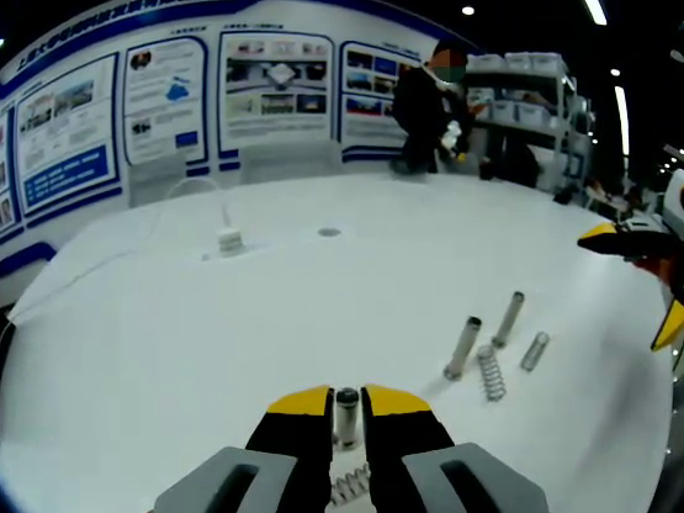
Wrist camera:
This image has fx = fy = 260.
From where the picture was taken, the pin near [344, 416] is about 11 cm away.
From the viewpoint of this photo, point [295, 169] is 100 cm away.
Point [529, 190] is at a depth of 122 cm.
